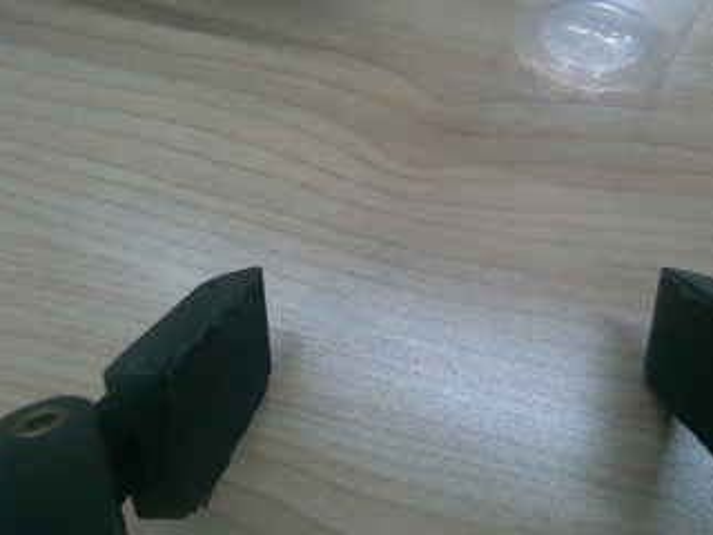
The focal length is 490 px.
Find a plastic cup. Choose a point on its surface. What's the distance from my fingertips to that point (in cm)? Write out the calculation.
Where the fingertips would meet: pixel (454, 295), depth: about 11.2 cm
Plastic cup: pixel (598, 45), depth: about 15.0 cm
Forward = object depth - fingertip depth = 15.0 - 11.2 = 3.8 cm
Right of the fingertips: about 4.8 cm
Down from the fingertips: about -7.5 cm
Total distance = sqrt(forward^2 + right^2 + down^2) = sqrt(3.8^2 + 4.8^2 + (-7.5)^2) = 9.7 cm
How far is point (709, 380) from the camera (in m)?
0.07
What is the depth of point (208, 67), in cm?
14.8
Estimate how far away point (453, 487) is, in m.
0.09
